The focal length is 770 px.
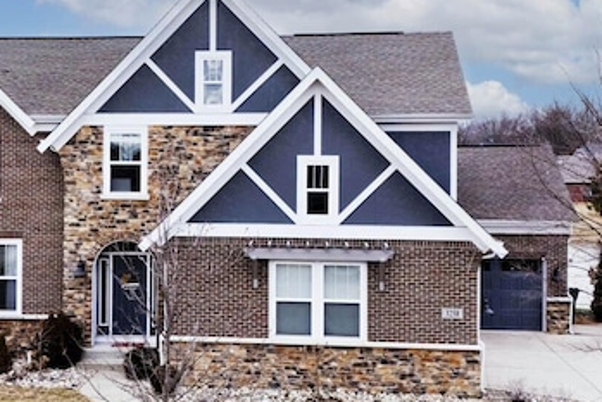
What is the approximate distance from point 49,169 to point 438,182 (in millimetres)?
9873

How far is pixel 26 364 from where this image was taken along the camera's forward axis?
57.7 ft

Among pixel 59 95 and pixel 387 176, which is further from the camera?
pixel 59 95

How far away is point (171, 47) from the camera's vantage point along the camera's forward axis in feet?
61.0

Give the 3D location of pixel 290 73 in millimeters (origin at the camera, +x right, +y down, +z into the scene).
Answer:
(-264, -3121, 18739)

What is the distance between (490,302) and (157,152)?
11824 mm

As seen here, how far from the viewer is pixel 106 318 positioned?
64.6 ft

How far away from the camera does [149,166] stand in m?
18.8

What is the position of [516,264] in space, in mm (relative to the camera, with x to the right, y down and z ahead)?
(6610, 1954, 24438)

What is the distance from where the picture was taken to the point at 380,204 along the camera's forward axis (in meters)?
16.3

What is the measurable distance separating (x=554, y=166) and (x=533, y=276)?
3845 millimetres

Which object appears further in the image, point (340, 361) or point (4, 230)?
point (4, 230)

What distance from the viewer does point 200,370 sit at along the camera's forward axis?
16207mm

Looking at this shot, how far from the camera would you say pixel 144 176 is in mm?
18807

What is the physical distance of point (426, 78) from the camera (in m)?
20.5

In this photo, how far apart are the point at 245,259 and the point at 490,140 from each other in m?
65.0

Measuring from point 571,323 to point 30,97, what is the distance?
17.9 meters

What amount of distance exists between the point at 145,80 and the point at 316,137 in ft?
16.5

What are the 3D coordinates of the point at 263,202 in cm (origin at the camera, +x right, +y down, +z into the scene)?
(-82, 3, 1631)

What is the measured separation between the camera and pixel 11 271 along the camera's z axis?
1927cm

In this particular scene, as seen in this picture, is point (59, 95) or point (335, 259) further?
point (59, 95)
